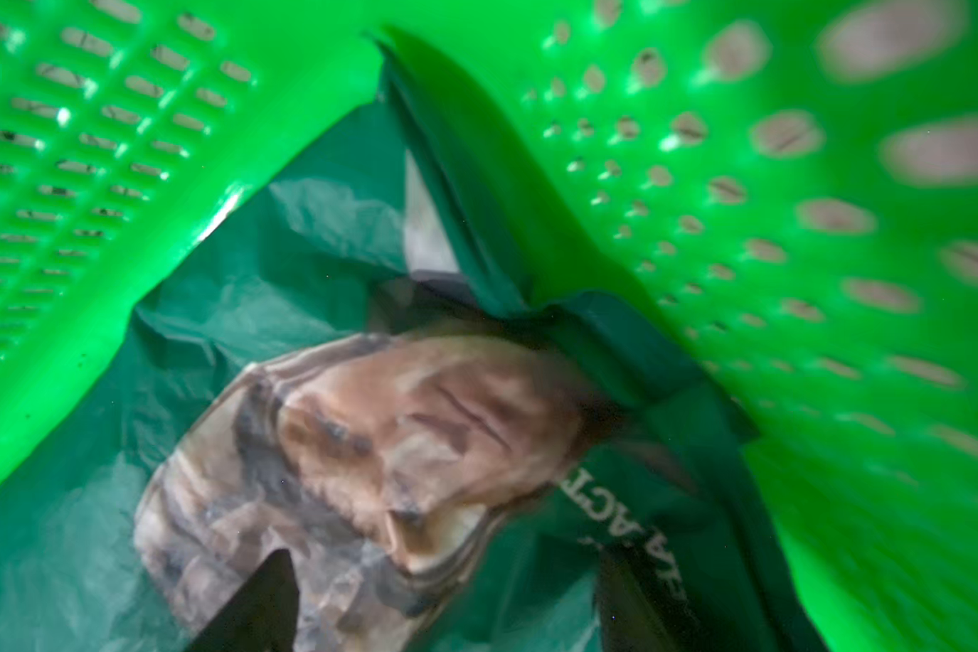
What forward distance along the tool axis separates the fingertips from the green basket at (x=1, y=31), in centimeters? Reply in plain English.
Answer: That'd be 1.2 centimeters.
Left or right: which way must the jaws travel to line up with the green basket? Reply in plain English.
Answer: For the green basket, it's left.
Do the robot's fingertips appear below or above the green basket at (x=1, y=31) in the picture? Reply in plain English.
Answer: The robot's fingertips appear below the green basket at (x=1, y=31) in the picture.
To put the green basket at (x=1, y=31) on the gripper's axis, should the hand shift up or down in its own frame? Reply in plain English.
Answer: It's up in the gripper's frame.
